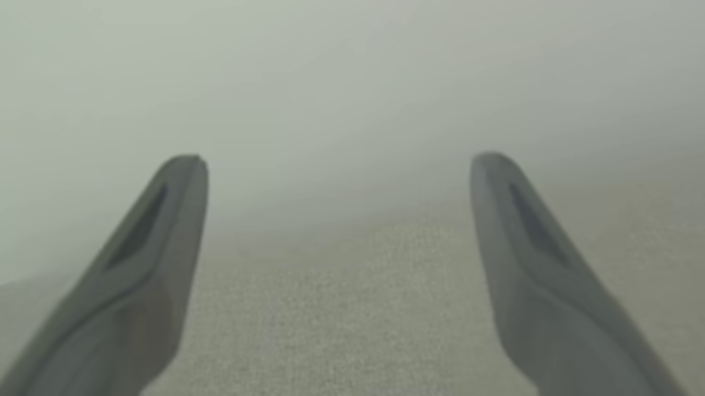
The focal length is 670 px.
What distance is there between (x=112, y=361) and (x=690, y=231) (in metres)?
0.341

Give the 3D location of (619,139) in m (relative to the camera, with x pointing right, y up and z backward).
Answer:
(0.240, 0.053, -0.592)

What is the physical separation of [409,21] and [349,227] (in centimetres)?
19.6

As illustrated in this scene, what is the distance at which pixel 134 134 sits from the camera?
1.855 feet

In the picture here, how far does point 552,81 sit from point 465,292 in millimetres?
282

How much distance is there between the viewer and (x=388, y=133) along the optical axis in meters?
0.577

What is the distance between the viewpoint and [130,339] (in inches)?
3.15

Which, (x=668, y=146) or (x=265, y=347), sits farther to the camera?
(x=668, y=146)

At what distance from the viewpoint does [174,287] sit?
0.294 feet

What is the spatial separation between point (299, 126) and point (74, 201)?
21.5 centimetres

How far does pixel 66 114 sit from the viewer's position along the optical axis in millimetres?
552

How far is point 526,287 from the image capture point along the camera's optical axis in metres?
0.080

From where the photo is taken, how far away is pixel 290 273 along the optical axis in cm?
38.5

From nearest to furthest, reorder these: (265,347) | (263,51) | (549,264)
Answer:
(549,264), (265,347), (263,51)

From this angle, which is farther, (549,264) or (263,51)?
(263,51)

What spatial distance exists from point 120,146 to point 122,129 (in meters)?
0.018

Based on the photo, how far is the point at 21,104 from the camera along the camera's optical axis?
545 mm

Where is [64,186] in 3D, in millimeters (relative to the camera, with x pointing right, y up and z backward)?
(-253, 11, -592)

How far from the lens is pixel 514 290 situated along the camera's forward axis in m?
0.083

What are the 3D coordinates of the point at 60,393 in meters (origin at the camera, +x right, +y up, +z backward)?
(-0.030, -0.020, -0.070)

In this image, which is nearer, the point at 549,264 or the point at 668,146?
the point at 549,264

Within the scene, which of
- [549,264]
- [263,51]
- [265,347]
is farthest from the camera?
[263,51]

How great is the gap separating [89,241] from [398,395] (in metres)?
0.424
